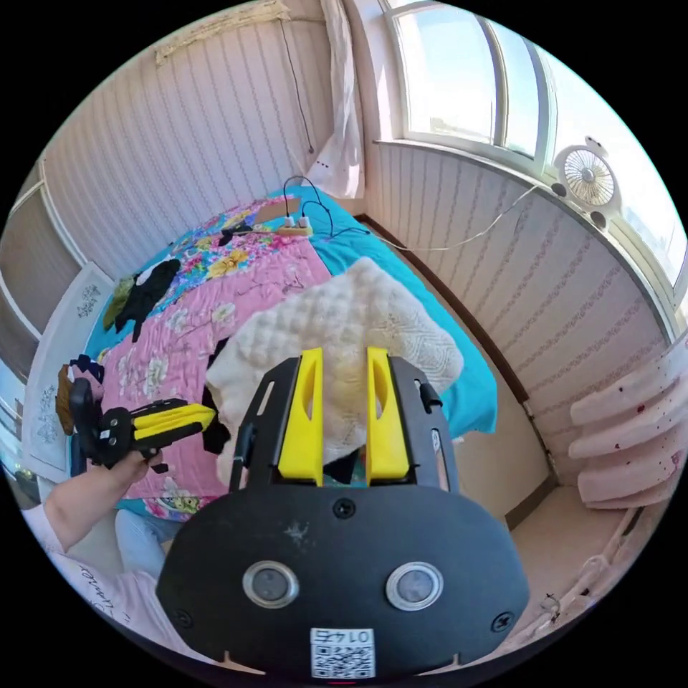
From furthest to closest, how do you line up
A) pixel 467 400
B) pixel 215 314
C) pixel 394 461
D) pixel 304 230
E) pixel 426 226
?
pixel 426 226 > pixel 304 230 > pixel 215 314 > pixel 467 400 > pixel 394 461

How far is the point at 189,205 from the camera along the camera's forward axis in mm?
1046

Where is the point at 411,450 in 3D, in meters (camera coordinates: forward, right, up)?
(0.064, 0.023, -0.035)

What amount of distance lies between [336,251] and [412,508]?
75.2 centimetres

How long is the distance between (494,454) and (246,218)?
191.6 cm

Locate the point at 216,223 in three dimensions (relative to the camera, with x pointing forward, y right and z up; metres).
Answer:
(1.124, -0.949, 0.938)

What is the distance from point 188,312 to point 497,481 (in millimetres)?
1545

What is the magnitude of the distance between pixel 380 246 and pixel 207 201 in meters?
1.529

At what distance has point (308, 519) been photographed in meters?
0.041

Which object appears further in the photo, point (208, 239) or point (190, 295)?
point (208, 239)

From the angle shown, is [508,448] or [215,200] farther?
[215,200]

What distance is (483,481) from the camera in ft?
2.279

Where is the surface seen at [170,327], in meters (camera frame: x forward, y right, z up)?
(0.612, -0.692, 0.095)

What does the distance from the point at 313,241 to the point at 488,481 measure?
132.4cm

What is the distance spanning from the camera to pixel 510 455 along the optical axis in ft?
2.368

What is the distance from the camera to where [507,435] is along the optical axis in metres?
0.772

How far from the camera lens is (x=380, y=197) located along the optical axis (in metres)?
1.282

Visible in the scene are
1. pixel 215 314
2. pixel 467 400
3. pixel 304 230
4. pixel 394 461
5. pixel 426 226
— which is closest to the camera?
pixel 394 461

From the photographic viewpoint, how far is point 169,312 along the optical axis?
2.222 feet

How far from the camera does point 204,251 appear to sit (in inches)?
35.54

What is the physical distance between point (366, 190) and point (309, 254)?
1.256 meters

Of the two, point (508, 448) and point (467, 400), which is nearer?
point (467, 400)

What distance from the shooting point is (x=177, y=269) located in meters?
0.863
